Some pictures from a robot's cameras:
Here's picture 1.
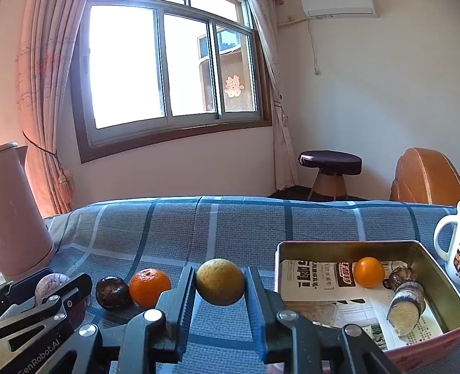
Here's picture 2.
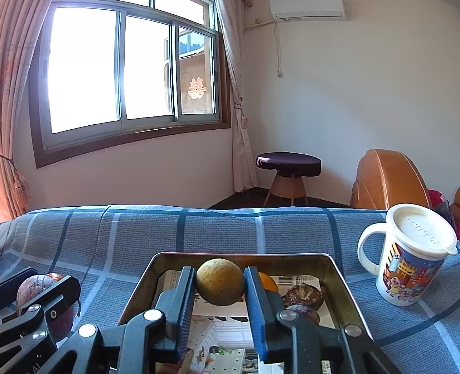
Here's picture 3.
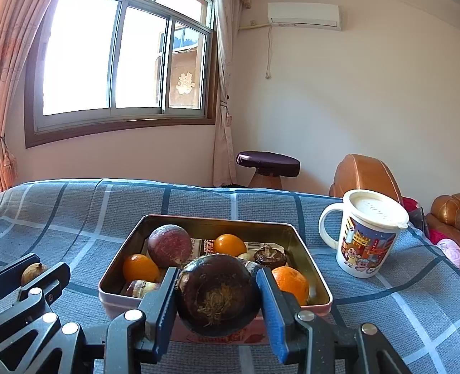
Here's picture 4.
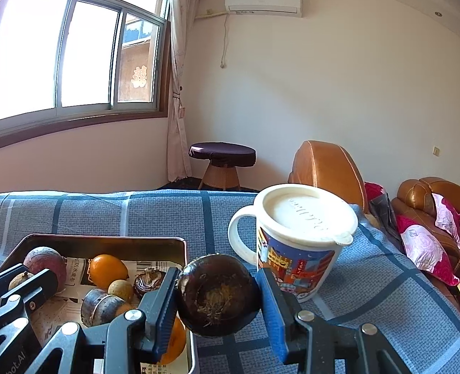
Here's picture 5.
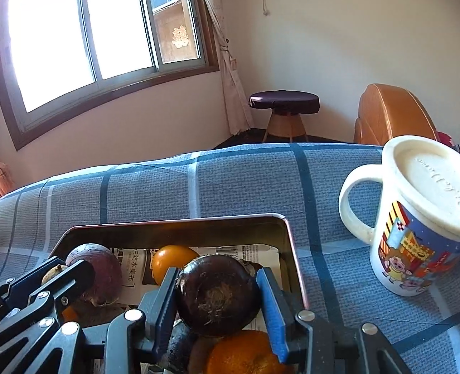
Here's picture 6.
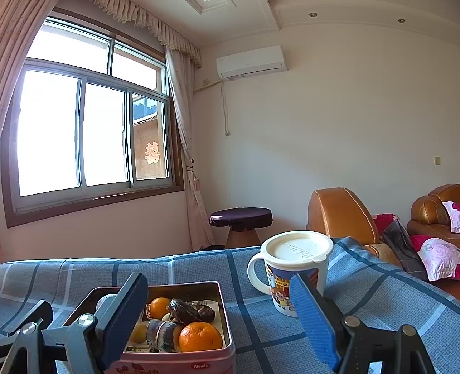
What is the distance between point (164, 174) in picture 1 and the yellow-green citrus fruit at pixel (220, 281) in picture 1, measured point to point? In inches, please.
52.0
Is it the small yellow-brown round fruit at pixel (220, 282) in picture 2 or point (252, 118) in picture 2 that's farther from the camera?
point (252, 118) in picture 2
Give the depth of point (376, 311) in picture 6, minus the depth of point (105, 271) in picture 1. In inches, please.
-3.0
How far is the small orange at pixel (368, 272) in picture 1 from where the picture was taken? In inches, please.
7.7
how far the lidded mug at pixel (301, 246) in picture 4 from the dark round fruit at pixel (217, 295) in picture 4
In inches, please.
3.6
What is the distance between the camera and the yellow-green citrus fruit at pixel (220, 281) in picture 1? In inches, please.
4.0
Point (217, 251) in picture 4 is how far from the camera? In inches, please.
9.9
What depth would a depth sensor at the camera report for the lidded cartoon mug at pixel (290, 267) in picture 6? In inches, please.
9.4
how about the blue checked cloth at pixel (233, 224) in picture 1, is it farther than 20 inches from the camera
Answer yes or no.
No
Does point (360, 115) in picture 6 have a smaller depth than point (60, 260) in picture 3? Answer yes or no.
No
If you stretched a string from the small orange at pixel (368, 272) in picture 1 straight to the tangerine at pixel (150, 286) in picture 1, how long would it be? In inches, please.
9.4
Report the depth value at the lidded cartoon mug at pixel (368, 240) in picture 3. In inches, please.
8.9
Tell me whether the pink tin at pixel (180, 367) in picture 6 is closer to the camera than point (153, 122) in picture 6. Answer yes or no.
Yes
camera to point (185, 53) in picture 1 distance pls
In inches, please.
57.0
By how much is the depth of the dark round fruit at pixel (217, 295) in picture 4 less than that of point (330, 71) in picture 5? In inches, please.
65.7
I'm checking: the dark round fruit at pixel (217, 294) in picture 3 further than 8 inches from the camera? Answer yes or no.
No
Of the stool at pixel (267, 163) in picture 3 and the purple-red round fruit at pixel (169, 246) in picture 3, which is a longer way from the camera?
stool
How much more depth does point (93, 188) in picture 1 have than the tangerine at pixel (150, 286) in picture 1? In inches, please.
31.5
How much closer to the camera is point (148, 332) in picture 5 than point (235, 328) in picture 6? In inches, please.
7.3
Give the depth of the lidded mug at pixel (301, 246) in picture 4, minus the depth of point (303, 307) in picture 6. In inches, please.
2.4
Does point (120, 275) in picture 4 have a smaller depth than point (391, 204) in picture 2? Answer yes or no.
Yes
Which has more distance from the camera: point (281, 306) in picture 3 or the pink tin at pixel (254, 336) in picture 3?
pink tin at pixel (254, 336) in picture 3
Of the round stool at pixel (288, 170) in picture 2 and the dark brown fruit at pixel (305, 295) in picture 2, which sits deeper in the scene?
round stool
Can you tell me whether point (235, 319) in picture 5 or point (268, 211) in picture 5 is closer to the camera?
point (235, 319) in picture 5
